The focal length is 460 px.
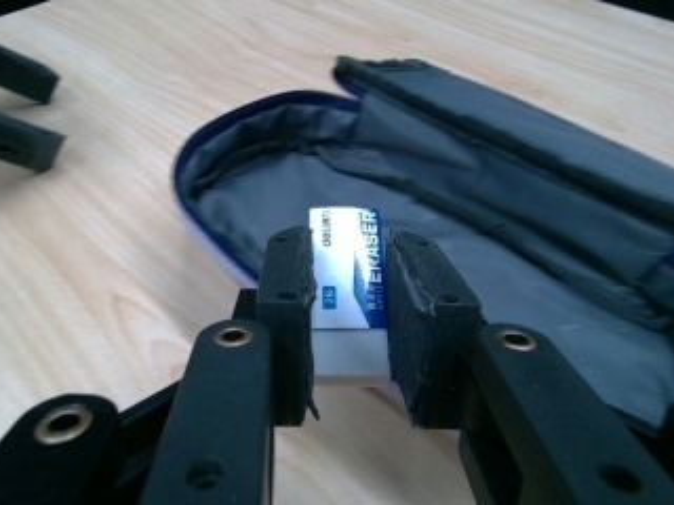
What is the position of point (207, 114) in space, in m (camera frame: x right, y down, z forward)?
(-0.083, -0.088, 0.287)

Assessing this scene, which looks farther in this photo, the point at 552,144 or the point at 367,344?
the point at 552,144

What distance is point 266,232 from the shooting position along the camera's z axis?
20.0 cm

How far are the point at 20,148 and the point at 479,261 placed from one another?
0.774 ft

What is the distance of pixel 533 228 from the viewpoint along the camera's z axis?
207 mm

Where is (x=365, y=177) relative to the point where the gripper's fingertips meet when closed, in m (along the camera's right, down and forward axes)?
(0.012, -0.045, 0.126)

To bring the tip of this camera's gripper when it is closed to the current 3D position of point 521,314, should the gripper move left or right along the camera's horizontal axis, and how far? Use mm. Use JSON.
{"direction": "right", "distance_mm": 72}

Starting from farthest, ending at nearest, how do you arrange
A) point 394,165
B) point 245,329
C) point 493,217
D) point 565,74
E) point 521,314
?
point 565,74, point 394,165, point 493,217, point 521,314, point 245,329

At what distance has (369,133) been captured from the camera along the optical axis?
0.786 ft

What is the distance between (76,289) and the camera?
0.20 metres

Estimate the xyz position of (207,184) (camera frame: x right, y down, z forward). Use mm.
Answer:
(-59, -31, 207)

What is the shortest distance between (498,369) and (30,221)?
0.791 feet

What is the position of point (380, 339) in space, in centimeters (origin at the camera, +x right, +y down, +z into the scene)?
(0.9, 1.8, 9.4)

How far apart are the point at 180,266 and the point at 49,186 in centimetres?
10.1

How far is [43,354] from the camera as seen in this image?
0.582ft

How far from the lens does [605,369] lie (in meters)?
0.18

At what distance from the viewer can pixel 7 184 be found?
0.791 ft

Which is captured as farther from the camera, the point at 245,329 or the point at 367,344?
the point at 367,344

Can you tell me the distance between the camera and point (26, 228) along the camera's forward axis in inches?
8.68

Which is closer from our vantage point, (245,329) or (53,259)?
(245,329)

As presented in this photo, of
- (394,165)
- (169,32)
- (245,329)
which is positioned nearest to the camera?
(245,329)

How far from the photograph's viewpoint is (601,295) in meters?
0.20

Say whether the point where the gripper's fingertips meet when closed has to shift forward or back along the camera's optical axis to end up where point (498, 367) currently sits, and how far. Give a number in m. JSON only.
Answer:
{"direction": "back", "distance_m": 0.048}

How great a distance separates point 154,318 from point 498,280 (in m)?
0.15

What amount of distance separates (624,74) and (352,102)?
22.0 cm

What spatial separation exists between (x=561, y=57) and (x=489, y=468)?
35.9 centimetres

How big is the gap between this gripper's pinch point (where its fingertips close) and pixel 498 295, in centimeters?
10.7
